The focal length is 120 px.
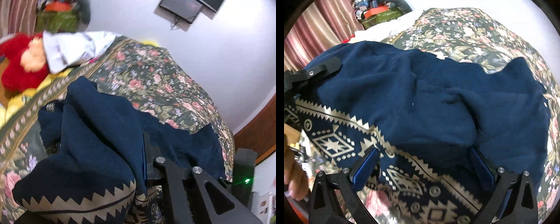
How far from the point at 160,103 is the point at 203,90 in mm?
448

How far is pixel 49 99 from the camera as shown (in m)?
0.200

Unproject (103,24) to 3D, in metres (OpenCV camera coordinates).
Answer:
(-0.421, -1.050, 1.096)

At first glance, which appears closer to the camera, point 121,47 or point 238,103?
point 121,47

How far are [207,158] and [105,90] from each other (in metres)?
0.315

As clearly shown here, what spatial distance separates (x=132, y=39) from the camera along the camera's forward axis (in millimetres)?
613

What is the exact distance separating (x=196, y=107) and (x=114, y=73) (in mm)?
341

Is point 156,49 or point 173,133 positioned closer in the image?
point 173,133

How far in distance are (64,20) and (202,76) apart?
5.871ft

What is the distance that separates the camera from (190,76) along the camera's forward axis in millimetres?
1360

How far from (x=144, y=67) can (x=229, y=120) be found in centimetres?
202.8

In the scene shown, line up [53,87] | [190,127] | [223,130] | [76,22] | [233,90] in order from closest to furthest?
[53,87] → [190,127] → [223,130] → [76,22] → [233,90]

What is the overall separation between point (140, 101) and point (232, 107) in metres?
1.931

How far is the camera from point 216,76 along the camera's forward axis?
4.113 ft

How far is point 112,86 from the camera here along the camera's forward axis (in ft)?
1.112

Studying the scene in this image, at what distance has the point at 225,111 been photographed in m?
1.575

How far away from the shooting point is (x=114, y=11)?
38.37 inches

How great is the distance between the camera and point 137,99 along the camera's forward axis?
0.345m

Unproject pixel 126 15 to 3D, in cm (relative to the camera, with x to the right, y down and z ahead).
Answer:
(-13.2, -107.5, 100.3)

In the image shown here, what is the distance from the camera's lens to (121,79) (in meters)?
0.411

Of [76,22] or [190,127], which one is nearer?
[190,127]

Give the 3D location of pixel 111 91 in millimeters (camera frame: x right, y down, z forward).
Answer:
(-76, -57, 326)

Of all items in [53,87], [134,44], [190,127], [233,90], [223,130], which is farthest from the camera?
[233,90]
